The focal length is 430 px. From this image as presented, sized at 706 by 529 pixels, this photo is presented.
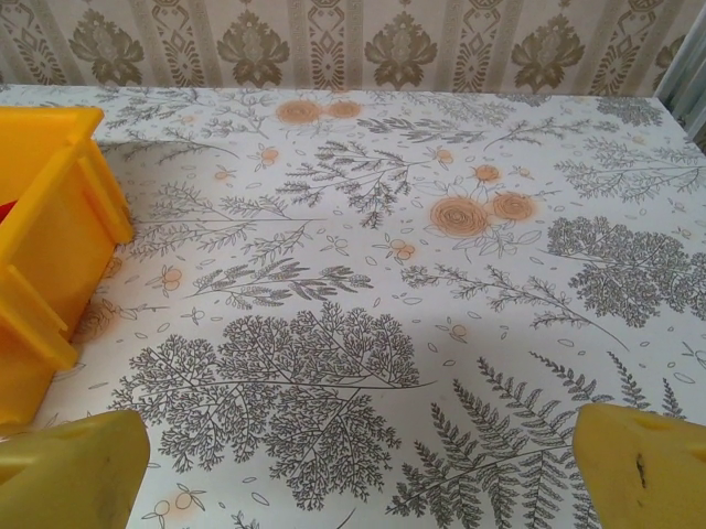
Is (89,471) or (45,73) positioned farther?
(45,73)

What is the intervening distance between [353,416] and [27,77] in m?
0.479

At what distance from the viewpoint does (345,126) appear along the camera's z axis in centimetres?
37.2

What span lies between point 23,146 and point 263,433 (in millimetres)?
216

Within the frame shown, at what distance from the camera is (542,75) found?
1.403 feet

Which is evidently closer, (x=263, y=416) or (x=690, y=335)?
(x=263, y=416)

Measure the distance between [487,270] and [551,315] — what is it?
46 millimetres

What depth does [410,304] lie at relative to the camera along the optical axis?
0.833 ft

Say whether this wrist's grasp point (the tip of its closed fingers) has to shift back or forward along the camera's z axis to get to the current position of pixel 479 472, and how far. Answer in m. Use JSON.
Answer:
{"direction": "forward", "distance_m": 0.102}

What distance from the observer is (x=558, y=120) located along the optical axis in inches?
15.03

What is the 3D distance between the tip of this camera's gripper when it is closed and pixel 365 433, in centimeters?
12.1

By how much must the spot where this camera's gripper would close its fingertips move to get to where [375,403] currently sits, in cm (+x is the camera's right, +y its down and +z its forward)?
(0.8, 3.4, 12.2)

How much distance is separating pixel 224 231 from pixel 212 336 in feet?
0.266

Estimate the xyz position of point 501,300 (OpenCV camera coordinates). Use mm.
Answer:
(86, 22, 256)

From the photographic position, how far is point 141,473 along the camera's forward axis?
0.092 m

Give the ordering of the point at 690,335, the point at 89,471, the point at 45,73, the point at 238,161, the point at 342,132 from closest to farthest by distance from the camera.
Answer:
1. the point at 89,471
2. the point at 690,335
3. the point at 238,161
4. the point at 342,132
5. the point at 45,73

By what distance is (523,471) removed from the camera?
195 mm

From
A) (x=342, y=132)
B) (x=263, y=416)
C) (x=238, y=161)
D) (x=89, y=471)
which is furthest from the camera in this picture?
(x=342, y=132)

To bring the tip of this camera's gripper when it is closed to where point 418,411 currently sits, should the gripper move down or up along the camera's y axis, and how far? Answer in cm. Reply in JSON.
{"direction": "down", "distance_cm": 3.8}

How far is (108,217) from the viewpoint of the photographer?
0.255 meters

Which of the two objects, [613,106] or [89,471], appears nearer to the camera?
[89,471]

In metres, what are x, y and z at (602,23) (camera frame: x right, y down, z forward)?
(0.226, -0.221, 0.390)

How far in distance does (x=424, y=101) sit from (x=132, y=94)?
274 millimetres

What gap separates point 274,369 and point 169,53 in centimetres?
34.8

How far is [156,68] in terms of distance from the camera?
0.424 metres

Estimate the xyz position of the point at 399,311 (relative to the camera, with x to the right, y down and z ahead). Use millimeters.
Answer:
(25, 27, 251)

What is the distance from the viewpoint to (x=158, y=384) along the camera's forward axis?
221 mm
